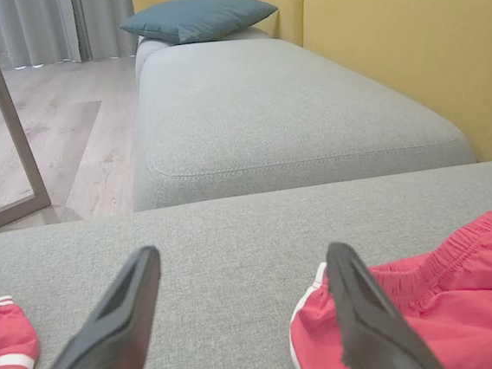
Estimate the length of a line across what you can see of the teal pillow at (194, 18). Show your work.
Actual size ≈ 62.9 cm
Opposite edges: (124, 30), (273, 5)
Size in the image = √((273 − 124)² + (30 − 5)²) = 151 px
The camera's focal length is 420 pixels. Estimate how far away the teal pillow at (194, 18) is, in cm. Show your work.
Depth = focal length × actual size ÷ size in the image = 420 × 62.9 ÷ 151 = 175.0 cm
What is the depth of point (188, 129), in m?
0.72
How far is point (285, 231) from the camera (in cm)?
39.0
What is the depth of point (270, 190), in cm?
63.7
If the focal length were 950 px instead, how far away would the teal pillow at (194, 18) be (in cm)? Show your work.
Depth = focal length × actual size ÷ size in the image = 950 × 62.9 ÷ 151 = 395.7 cm
